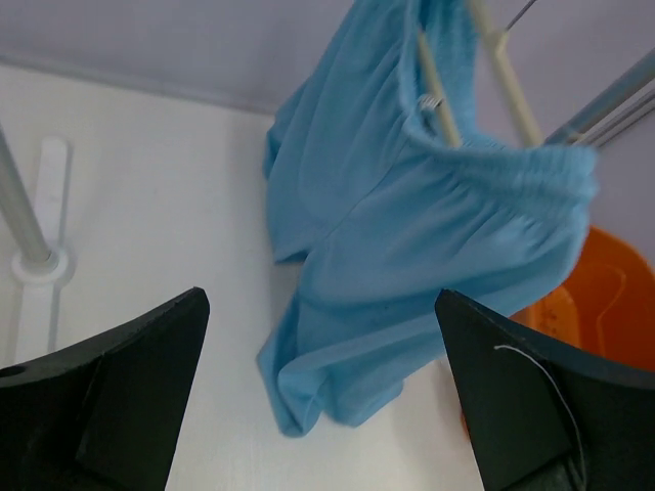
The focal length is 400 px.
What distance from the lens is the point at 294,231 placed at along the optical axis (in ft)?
1.751

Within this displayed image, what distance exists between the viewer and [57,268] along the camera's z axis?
0.459 metres

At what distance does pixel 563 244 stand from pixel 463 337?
14.3 centimetres

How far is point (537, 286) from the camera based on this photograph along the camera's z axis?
244 millimetres

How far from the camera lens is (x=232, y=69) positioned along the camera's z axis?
0.646 meters

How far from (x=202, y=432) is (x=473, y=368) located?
43.3 centimetres

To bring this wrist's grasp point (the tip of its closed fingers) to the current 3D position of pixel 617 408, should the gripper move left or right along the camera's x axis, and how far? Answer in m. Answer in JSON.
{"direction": "right", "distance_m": 0.045}

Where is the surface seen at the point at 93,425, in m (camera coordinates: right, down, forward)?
(-0.046, 0.034, 0.077)

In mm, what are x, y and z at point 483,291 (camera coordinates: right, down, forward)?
(104, 28, 269)

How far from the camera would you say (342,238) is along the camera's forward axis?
42.9 centimetres

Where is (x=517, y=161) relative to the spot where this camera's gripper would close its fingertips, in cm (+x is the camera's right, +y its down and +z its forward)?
(11.2, -7.1, 8.3)

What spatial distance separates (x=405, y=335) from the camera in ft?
1.068

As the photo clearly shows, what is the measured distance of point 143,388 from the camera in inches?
3.82

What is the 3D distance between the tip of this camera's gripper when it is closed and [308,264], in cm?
36.2

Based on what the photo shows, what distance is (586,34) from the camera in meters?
0.652

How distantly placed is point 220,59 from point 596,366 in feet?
2.219

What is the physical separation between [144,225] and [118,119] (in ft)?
0.612

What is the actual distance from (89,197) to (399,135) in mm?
434

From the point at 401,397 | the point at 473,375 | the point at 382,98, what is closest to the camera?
the point at 473,375

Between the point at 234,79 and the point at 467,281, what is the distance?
0.556 metres

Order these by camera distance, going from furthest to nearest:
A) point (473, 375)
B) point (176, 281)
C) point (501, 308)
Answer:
1. point (176, 281)
2. point (501, 308)
3. point (473, 375)

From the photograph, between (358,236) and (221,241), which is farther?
(221,241)

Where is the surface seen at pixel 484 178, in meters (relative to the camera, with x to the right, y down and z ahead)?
(0.099, -0.045, 0.254)

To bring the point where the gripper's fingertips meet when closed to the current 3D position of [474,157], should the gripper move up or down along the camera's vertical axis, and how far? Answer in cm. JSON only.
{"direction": "up", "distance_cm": 7.8}

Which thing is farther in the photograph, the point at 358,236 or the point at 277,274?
the point at 277,274

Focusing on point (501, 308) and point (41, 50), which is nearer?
point (501, 308)

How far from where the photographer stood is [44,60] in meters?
0.596
